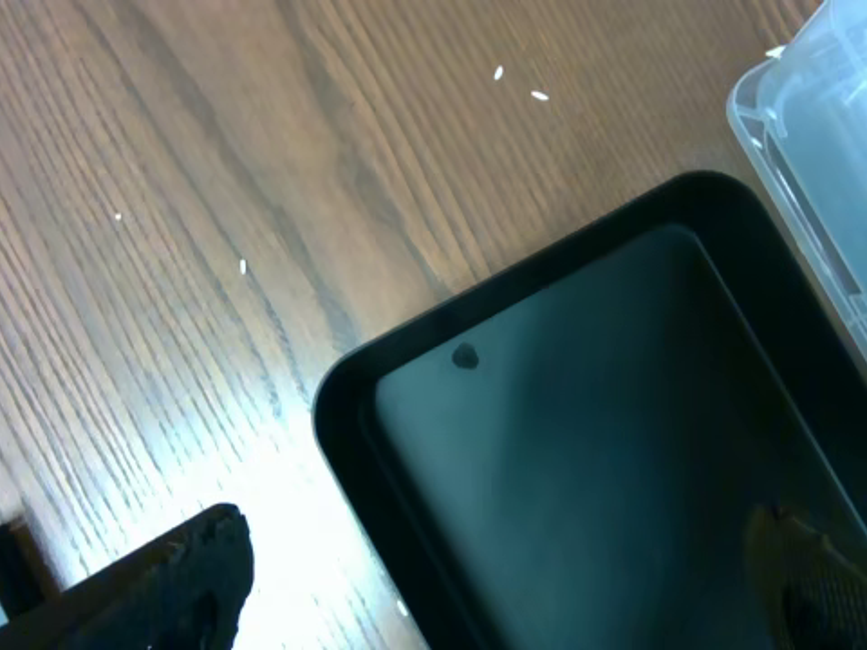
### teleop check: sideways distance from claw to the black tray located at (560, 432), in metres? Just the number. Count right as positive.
0.028

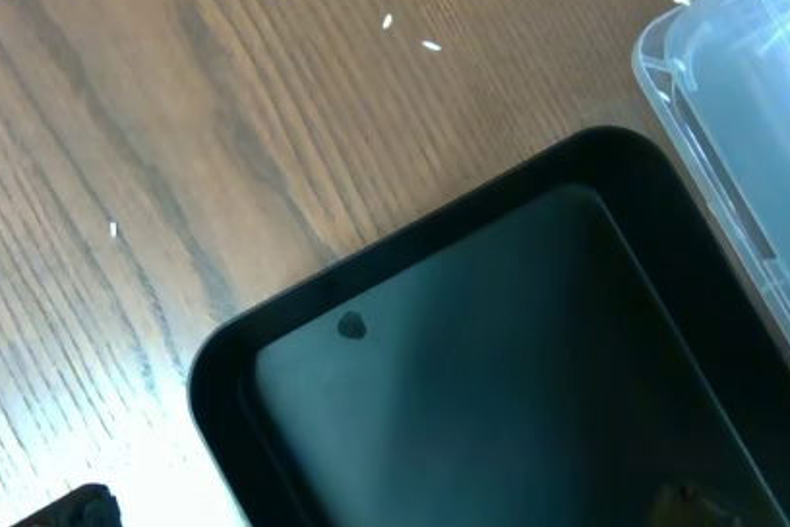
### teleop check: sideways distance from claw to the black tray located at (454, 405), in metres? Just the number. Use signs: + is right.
0.028

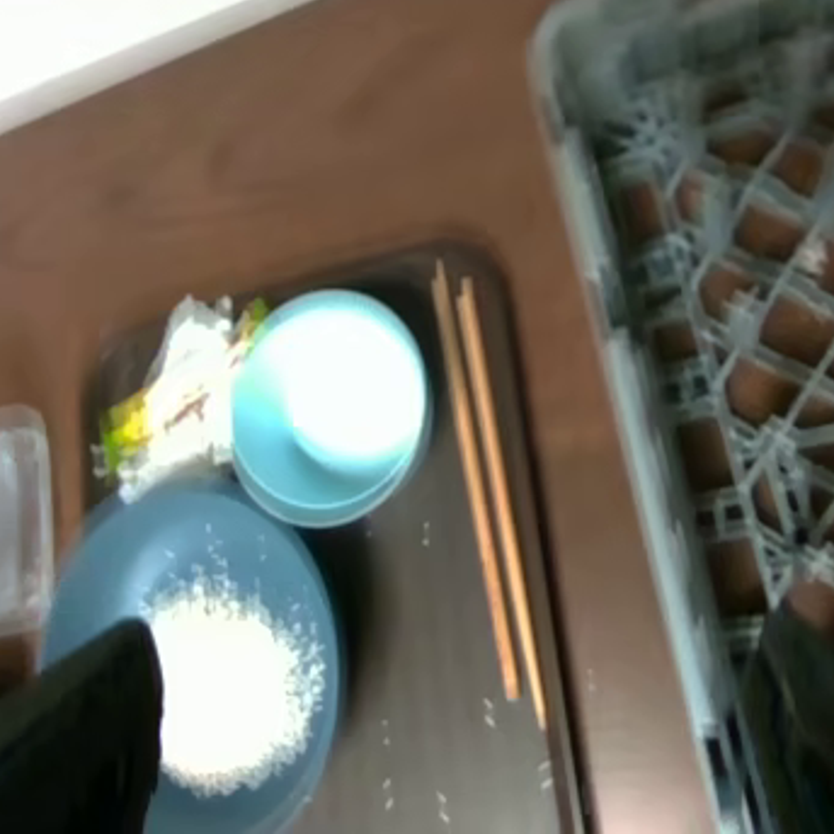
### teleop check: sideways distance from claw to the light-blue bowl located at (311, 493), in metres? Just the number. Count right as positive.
-0.076

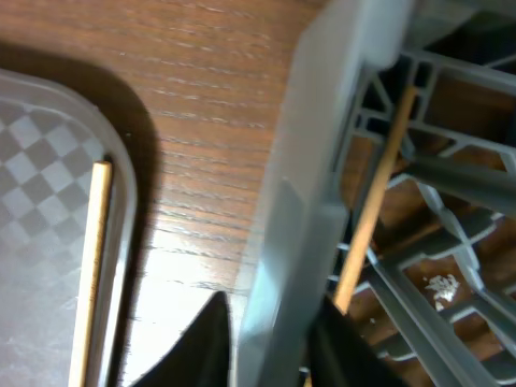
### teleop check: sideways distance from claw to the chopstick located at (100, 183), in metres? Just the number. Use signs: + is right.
-0.076

